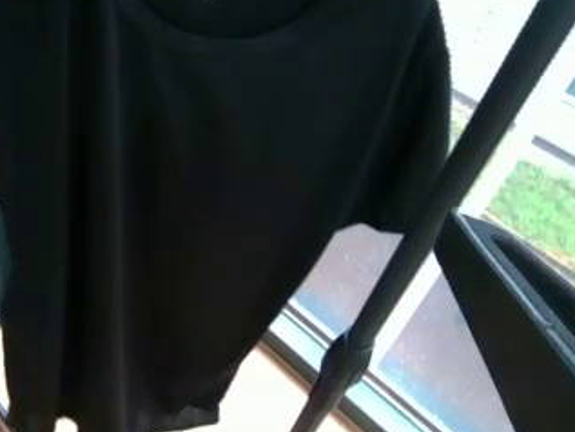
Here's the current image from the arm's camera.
### Please report the distance between the lens and the point at (416, 244). (Unit: m) Tell me briefly.
Seen from the camera, the point at (416, 244) lies at a depth of 0.30 meters.

### Please report the distance between the lens and the point at (403, 360). (Unit: m) Tell me briefly.
Seen from the camera, the point at (403, 360) lies at a depth of 1.38 meters.

### Please report the distance between the lens and the point at (292, 345). (Unit: m) Tell me briefly.
Seen from the camera, the point at (292, 345) lies at a depth of 1.32 meters.

### Please report the distance between the lens and the point at (289, 402). (Unit: m) Tell me briefly.
Seen from the camera, the point at (289, 402) lies at a depth of 1.25 meters.

